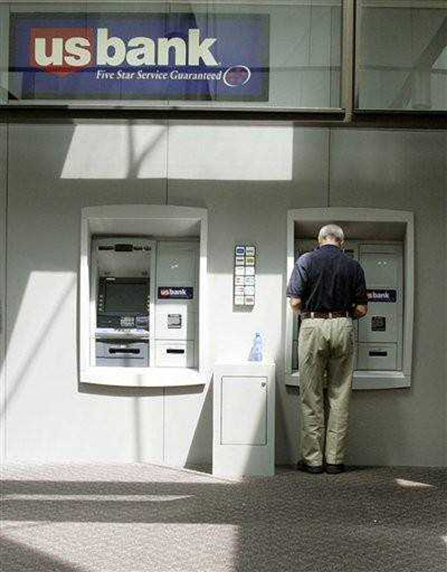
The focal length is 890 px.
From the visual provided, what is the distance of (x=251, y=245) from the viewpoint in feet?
23.9

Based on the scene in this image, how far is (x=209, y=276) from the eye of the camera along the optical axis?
24.0 feet

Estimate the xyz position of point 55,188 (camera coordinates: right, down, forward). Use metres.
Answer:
(-1.39, -0.81, 7.34)

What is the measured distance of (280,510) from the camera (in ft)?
18.7

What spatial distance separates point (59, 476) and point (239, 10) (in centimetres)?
367

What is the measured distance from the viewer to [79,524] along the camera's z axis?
17.4ft

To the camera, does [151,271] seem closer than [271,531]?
No

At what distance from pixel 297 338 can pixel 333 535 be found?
2452 millimetres

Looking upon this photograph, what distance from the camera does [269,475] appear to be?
6.76 m

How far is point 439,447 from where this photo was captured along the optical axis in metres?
7.25

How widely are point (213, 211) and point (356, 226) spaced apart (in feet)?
3.89

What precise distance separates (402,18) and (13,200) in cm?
339

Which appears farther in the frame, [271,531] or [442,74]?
[442,74]

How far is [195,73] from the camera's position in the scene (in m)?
6.32

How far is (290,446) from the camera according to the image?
727cm

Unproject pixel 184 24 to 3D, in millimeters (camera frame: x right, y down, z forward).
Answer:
(-278, -1860, 6320)

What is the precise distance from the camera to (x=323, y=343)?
6.78 metres

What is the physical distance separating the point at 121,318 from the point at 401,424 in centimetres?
246

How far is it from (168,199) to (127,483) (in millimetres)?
2331

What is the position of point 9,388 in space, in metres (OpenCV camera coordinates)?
(-1.76, 0.85, 7.35)

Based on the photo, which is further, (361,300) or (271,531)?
(361,300)
